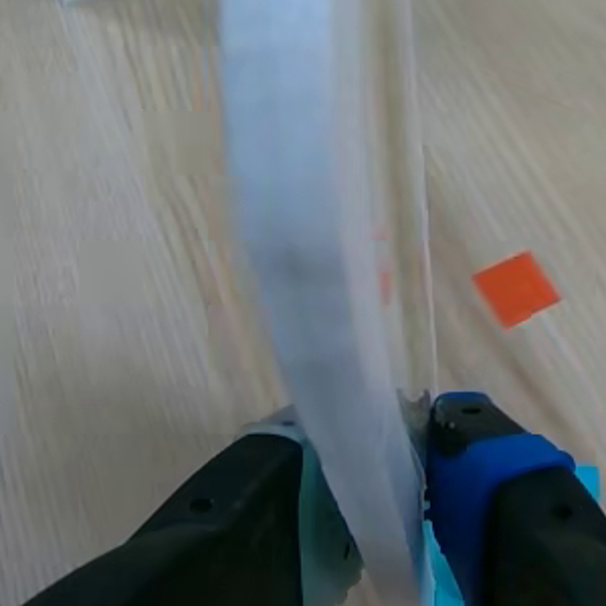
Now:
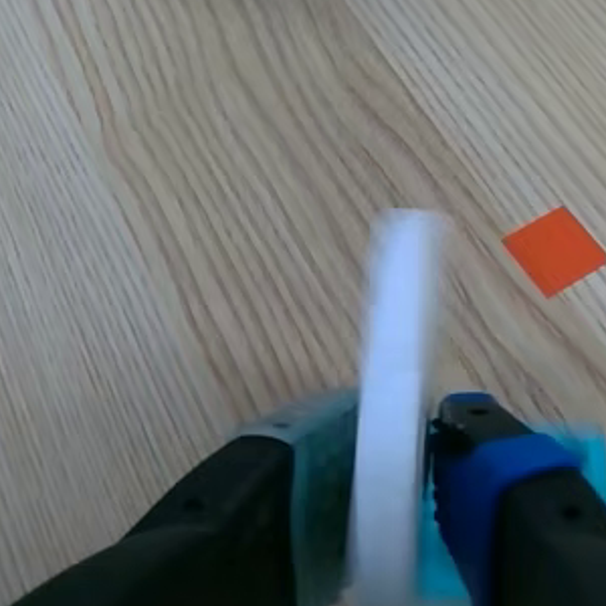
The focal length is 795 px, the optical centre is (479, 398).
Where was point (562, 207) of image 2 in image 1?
[528, 251]
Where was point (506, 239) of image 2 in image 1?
[475, 275]
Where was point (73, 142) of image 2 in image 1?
[132, 175]
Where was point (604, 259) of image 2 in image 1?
[557, 298]
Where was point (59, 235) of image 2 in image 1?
[113, 251]
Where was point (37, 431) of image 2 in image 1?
[82, 409]
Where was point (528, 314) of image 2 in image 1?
[488, 341]
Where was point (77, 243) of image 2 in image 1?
[127, 259]
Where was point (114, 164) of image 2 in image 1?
[163, 195]
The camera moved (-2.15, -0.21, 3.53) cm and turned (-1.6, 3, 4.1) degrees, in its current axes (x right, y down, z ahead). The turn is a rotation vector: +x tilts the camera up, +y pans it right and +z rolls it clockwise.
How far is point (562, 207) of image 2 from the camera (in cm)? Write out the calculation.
Same point in image 1: (528, 251)
Lens distortion: small
Without the rotation = (528, 251) rotated by (1.6, -3, -4.1) degrees = (475, 227)
Parallax in x = 475 - 562 = -87 px
Pixels from centre = 475 - 479 = -4 px
Depth = (focal length × move right - pixels from centre × move ahead) / parallax = (795 × (-2.15) - (-4) × 3.53) / (-87) = (-1709.25 - (-14.12)) / (-87) = -1695.13 / (-87) = 19.5 cm
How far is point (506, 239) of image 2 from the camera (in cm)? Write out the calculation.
Same point in image 1: (475, 275)
Lens distortion: small
Without the rotation = (475, 275) rotated by (1.6, -3, -4.1) degrees = (424, 254)
Parallax in x = 424 - 506 = -82 px
Pixels from centre = 424 - 479 = -55 px
Depth = (focal length × move right - pixels from centre × move ahead) / parallax = (795 × (-2.15) - (-55) × 3.53) / (-82) = (-1709.25 - (-194.15)) / (-82) = -1515.1 / (-82) = 18.5 cm
